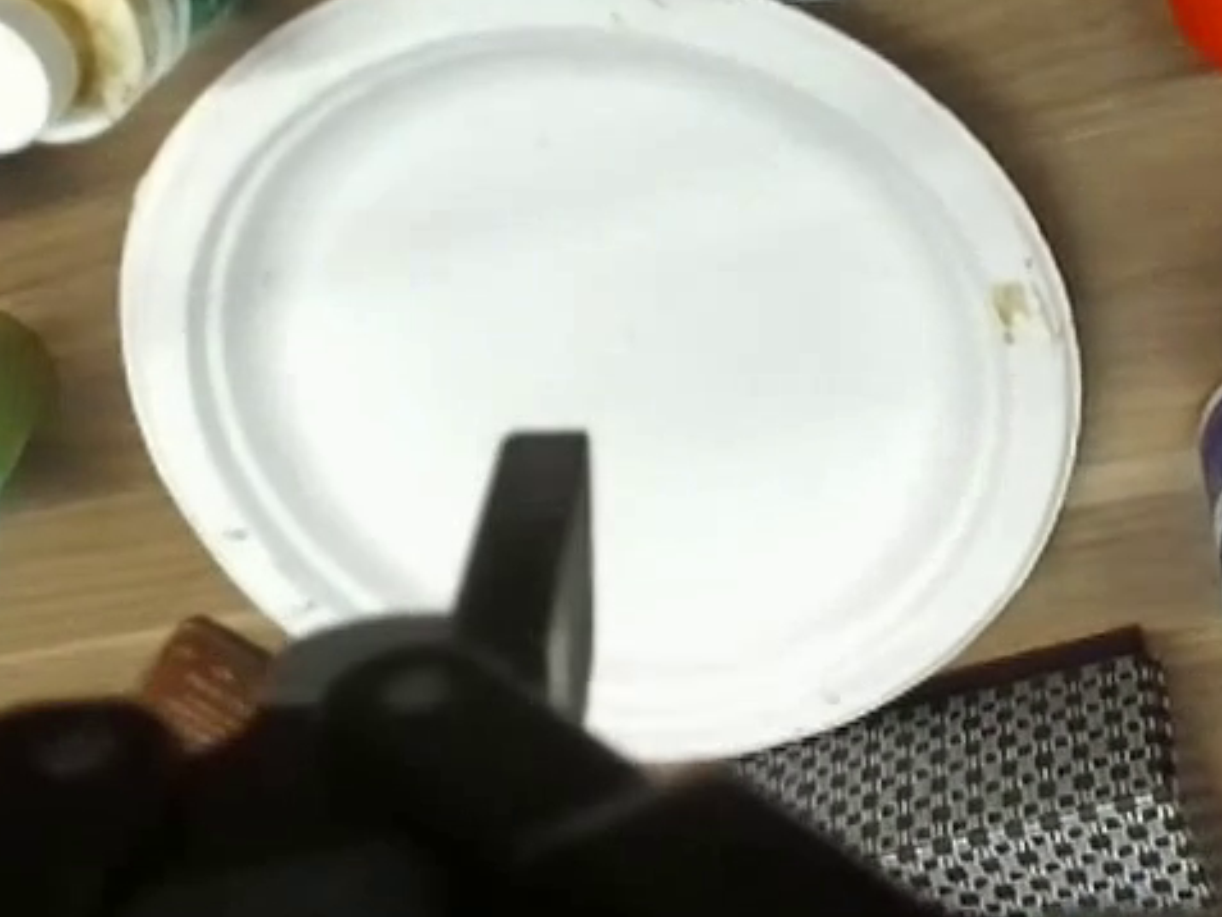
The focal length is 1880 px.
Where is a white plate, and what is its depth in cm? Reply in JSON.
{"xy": [549, 201], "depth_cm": 42.6}
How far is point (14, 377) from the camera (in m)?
0.45
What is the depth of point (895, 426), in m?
0.44
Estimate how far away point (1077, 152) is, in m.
0.41
